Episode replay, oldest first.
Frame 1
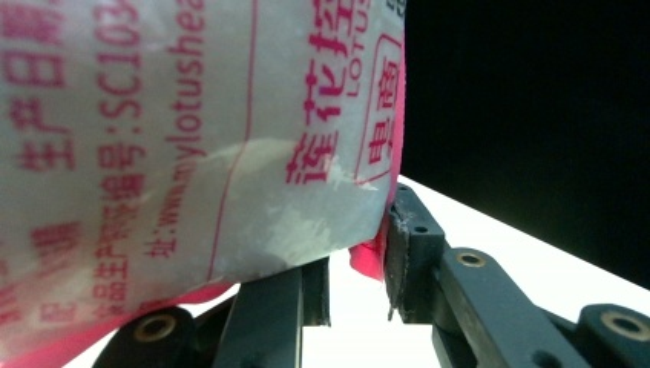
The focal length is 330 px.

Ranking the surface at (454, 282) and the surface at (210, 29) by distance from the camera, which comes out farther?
the surface at (454, 282)
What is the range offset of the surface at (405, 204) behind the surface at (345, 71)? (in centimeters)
3.1 cm
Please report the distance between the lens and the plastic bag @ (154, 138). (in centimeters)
4.5 cm
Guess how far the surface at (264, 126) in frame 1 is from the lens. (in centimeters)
5.3 cm
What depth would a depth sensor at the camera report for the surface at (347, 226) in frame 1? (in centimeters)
7.6 cm
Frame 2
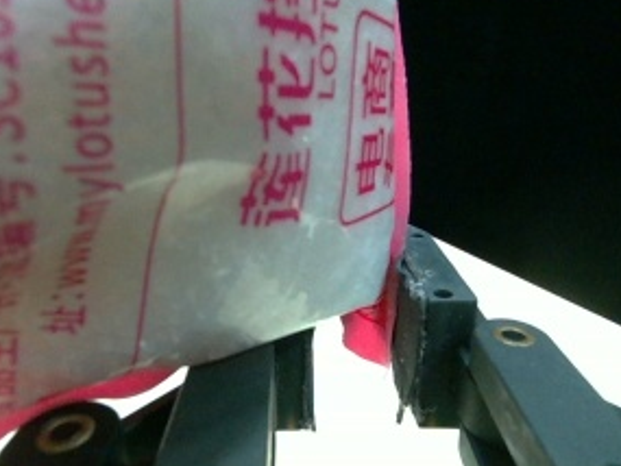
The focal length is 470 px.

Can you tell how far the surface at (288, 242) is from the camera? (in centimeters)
6.5 cm
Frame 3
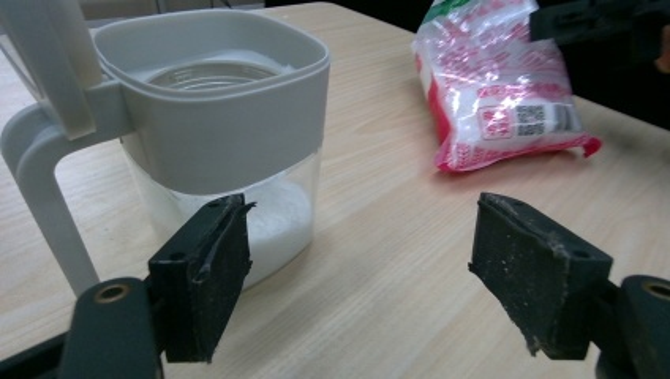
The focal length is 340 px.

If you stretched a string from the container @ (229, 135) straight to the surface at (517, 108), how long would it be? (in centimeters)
22.2 cm
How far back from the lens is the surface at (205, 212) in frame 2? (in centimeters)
5.5 cm
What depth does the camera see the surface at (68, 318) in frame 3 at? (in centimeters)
14.5 cm
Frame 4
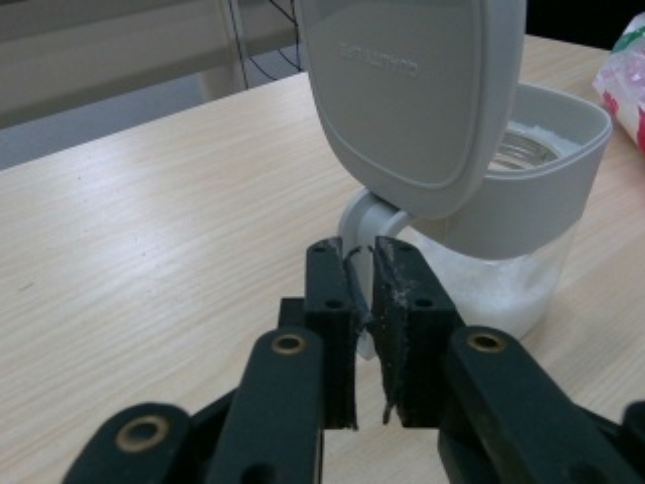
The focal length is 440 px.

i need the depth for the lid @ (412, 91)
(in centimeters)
11.8 cm
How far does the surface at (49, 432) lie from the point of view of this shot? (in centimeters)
19.6 cm
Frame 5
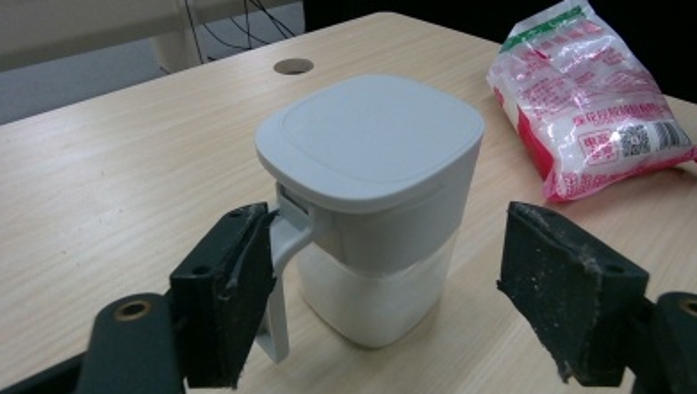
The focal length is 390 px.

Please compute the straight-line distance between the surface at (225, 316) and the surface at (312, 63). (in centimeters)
45.8 cm
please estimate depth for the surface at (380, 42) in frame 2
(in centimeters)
6.2 cm
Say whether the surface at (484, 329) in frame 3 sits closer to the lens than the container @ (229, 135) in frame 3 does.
no
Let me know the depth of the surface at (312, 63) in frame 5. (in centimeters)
48.7 cm
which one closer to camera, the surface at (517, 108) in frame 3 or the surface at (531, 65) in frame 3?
the surface at (517, 108) in frame 3
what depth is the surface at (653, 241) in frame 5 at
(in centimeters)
26.0 cm
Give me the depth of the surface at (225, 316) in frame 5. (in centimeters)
7.1 cm
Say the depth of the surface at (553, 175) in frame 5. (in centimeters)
27.6 cm
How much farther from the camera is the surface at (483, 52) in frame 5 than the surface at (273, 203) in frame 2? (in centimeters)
45.6 cm
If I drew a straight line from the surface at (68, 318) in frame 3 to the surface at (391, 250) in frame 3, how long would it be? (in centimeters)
15.5 cm
